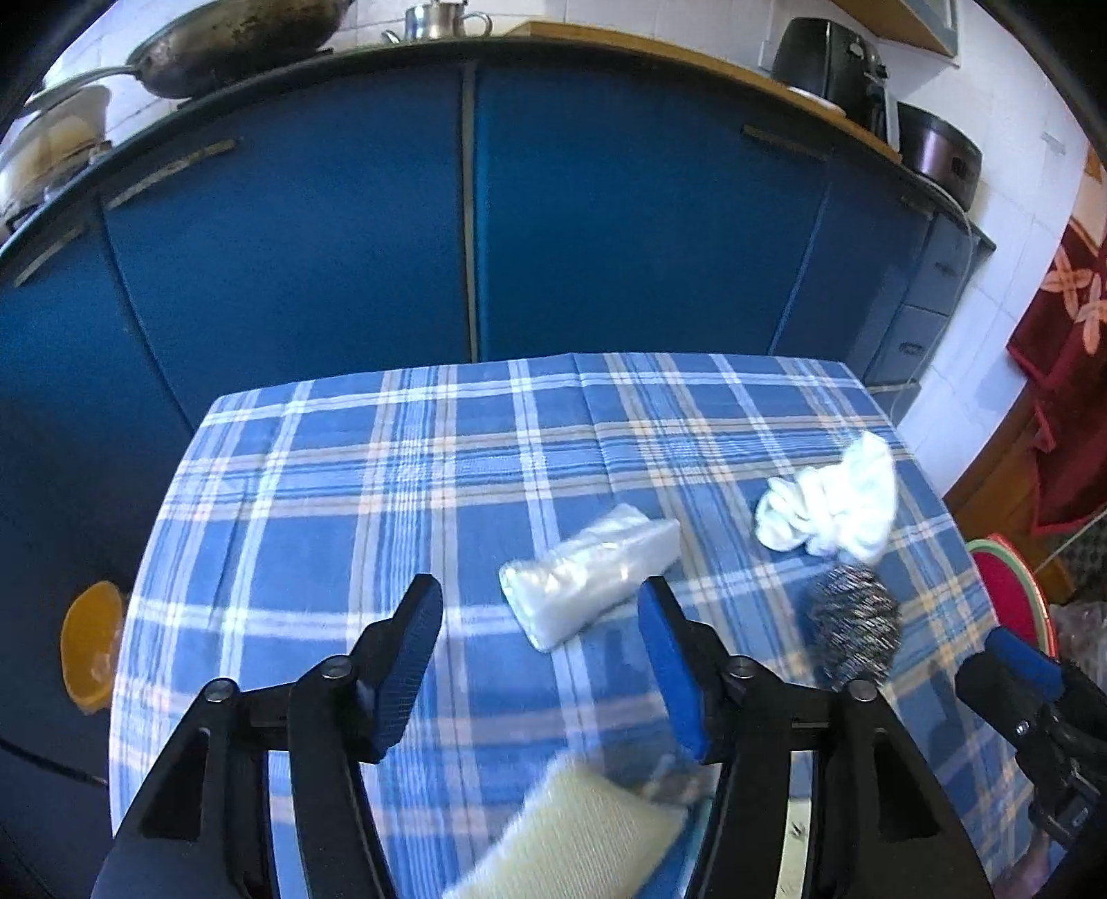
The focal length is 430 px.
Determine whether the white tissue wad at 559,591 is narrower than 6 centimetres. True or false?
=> true
